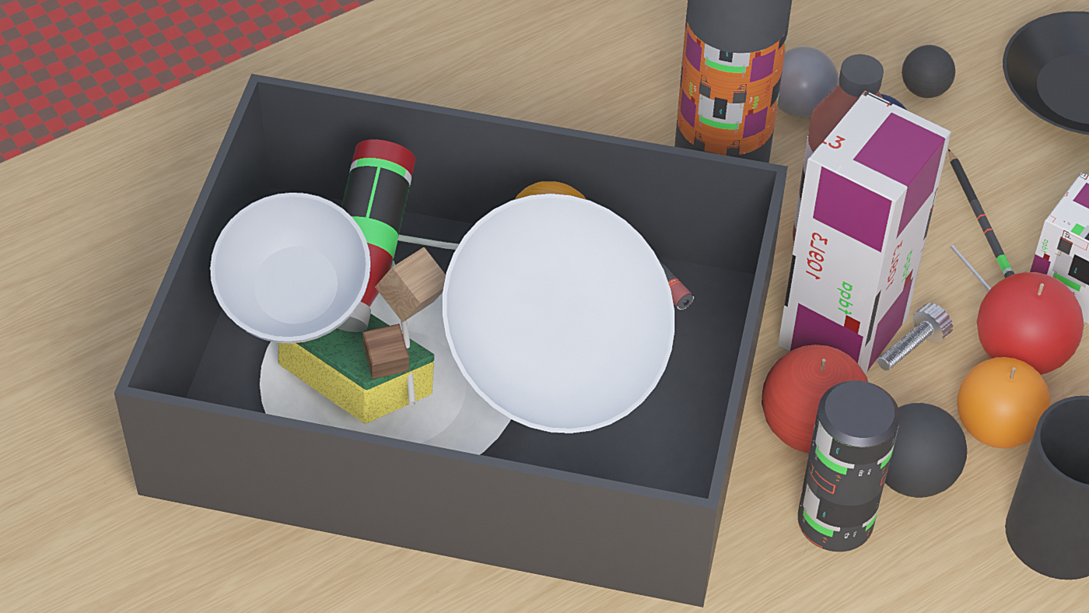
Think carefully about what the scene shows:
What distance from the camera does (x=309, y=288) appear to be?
1.52m

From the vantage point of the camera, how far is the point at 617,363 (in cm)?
152.1

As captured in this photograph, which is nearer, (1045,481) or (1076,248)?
(1045,481)

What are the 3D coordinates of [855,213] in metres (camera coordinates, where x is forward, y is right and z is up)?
(1.455, 0.208, 0.062)

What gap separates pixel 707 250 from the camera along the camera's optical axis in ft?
5.37

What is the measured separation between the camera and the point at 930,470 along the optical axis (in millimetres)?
1479

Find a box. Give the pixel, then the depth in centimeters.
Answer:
(863, 229), 146.2 centimeters

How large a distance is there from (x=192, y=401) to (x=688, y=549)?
0.34 metres

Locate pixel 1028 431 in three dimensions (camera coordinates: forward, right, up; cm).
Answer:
(151.7, 33.8, -8.7)

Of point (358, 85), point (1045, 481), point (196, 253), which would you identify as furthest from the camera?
point (358, 85)

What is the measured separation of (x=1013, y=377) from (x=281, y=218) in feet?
1.72

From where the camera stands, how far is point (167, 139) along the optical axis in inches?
67.94

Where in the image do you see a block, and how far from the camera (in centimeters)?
(386,351), 146.9 centimeters

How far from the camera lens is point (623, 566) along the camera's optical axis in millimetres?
1449

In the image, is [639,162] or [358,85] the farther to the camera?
[358,85]

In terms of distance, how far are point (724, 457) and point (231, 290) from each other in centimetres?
36.4

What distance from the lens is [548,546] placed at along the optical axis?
1.45 meters

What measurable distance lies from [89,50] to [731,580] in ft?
4.97

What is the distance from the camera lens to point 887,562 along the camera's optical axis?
149.1cm
